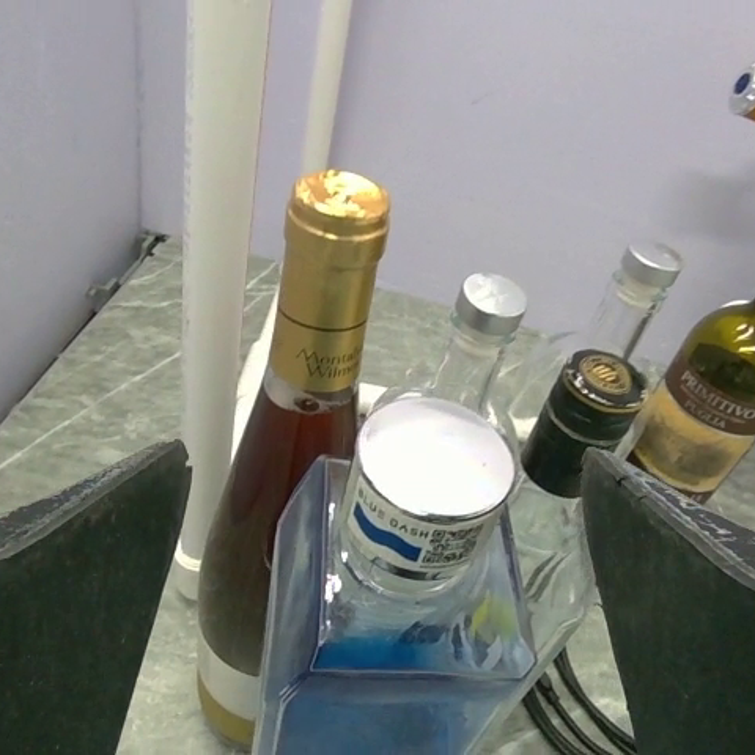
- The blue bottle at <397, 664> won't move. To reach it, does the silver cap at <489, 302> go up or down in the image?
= down
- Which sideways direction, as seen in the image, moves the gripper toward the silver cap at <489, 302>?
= right
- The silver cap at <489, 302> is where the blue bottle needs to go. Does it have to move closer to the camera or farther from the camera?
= farther
